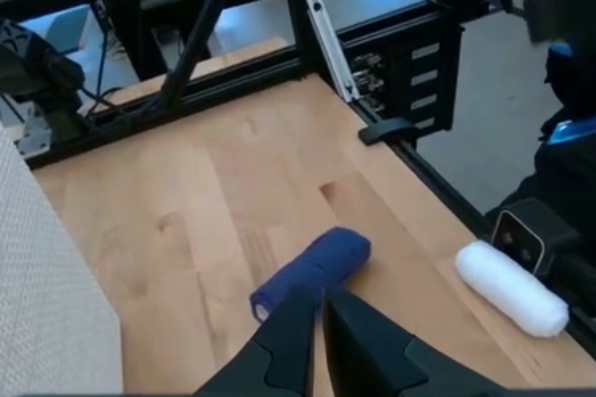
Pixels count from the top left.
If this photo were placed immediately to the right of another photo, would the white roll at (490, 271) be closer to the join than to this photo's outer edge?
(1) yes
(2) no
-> (2)
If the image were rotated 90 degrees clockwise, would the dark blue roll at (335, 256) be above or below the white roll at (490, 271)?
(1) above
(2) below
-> (1)
